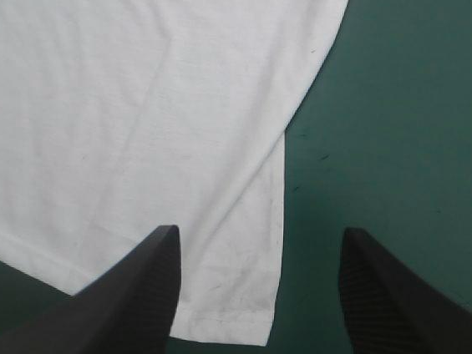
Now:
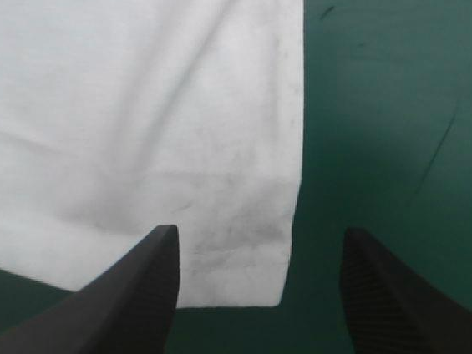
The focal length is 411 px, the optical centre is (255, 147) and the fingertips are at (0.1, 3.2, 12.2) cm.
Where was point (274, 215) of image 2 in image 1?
[266, 293]
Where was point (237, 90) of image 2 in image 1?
[250, 224]
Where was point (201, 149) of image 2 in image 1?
[229, 253]
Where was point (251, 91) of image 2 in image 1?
[257, 225]
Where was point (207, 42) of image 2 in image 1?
[238, 199]
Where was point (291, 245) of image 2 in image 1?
[274, 312]
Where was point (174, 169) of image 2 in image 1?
[214, 264]
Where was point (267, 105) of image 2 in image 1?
[265, 233]
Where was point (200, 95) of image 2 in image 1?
[231, 225]
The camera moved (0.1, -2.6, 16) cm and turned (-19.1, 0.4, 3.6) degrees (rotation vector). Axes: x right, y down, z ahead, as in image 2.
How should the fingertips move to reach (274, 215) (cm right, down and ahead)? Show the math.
In image 1: (266, 293)
Lens distortion: small
Without the rotation = (266, 293) rotated by (19.1, -0.4, -3.6) degrees = (267, 150)
Parallax in y = 150 − 215 = -65 px
Pixels from centre = 150 − 147 = 3 px
Depth = (focal length × move down − pixels from centre × move ahead) ÷ parallax = (411 × (-2.6) − 3 × 16) ÷ (-65) = (-1068.6 − 48) ÷ (-65) = -1116.6 ÷ (-65) = 17.2 cm
Right of the camera = (x − centre x) × depth ÷ focal length = (274 − 255) × 17.2 ÷ 411 = 0.8 cm
Down from the camera = (y − centre y) × depth ÷ focal length = (215 − 147) × 17.2 ÷ 411 = 2.8 cm
Offset = (right, down, depth) − fingertips = (0.8, 2.8, 17.2) − (0.1, 3.2, 12.2) = (0.7, -0.4, 5.0) cm
Between the fingers? no
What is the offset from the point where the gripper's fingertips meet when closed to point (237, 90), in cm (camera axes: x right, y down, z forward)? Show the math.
In image 1: (250, 224)
Lens distortion: small, but there's too little parallax to triangulate reliably
Depth by eye ≈ 15.5 cm
Right of the camera = (x − centre x) × depth ÷ focal length = (237 − 255) × 15.5 ÷ 411 = -0.7 cm
Down from the camera = (y − centre y) × depth ÷ focal length = (90 − 147) × 15.5 ÷ 411 = -2.1 cm
Offset = (right, down, depth) − fingertips = (-0.7, -2.1, 15.5) − (0.1, 3.2, 12.2) = (-0.8, -5.3, 3.3) cm
Between the fingers? no
